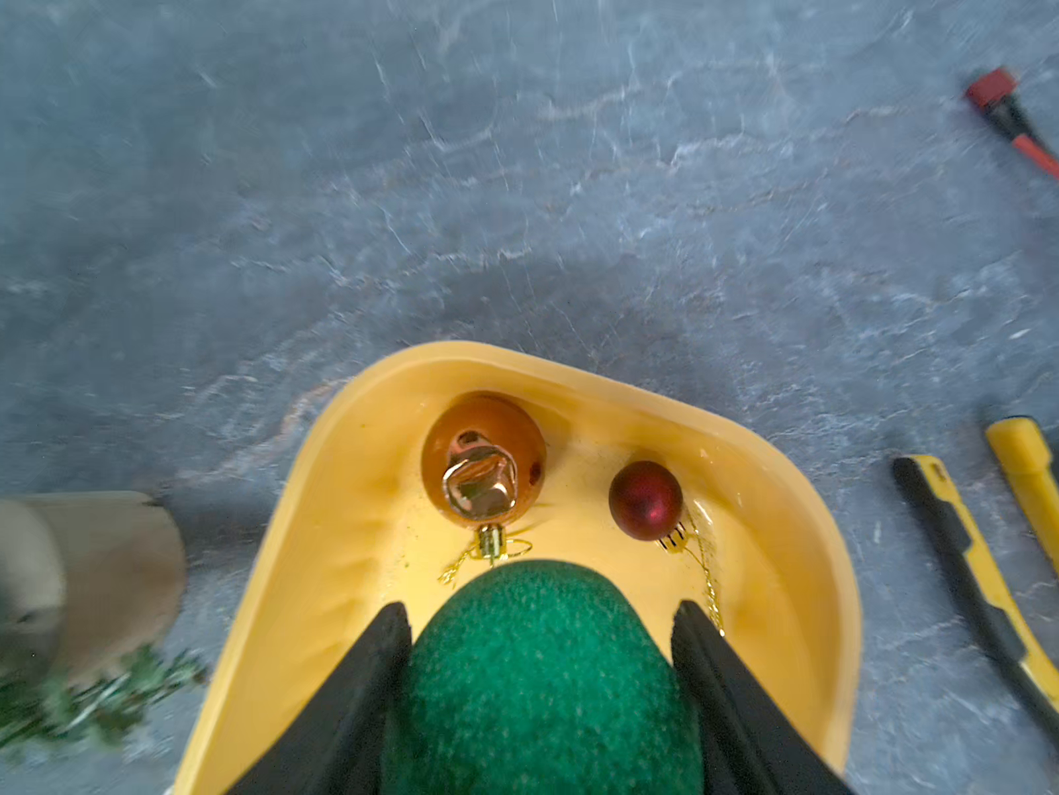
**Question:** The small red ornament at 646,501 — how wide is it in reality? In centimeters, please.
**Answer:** 2.7

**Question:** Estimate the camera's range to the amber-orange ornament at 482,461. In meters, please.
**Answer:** 0.152

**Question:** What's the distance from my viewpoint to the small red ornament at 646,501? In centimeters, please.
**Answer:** 16.1

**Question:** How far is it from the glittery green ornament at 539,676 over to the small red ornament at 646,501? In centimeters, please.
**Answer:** 10.0

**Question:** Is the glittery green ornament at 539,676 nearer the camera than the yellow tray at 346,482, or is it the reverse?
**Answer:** glittery green ornament

